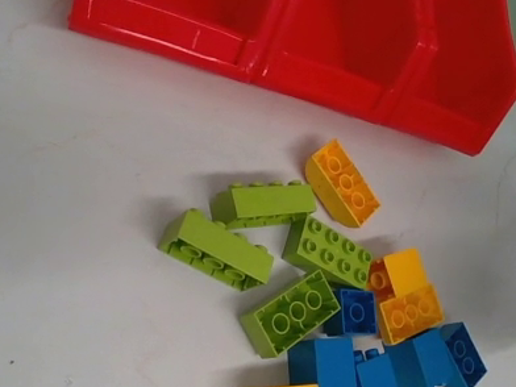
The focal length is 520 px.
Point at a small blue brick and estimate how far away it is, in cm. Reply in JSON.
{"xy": [324, 361], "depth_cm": 32.8}
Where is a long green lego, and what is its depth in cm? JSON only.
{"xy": [195, 240], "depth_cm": 29.8}
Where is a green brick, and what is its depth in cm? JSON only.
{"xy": [315, 246], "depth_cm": 35.1}
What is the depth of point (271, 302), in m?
0.33
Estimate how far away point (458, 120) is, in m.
0.43
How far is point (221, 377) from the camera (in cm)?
32.2
